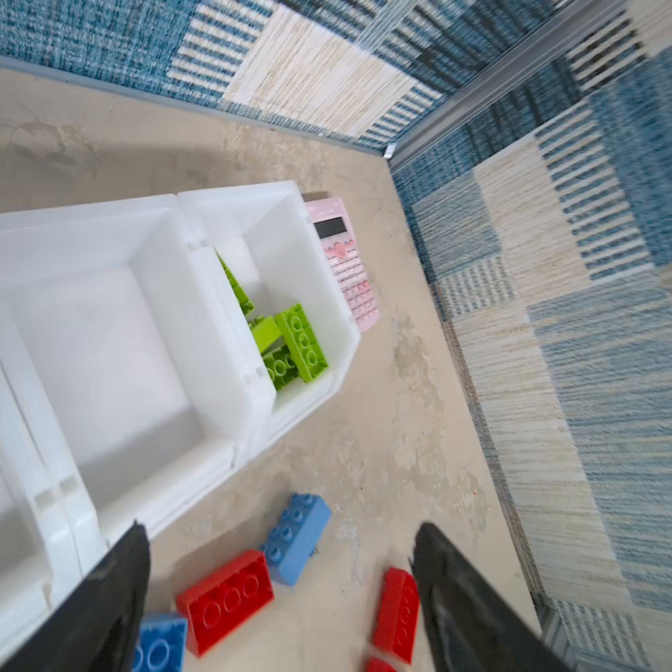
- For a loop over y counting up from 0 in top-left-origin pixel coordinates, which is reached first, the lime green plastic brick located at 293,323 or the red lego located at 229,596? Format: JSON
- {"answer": "the lime green plastic brick"}
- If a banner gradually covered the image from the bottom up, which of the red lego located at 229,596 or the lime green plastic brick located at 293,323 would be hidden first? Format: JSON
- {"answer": "the red lego"}
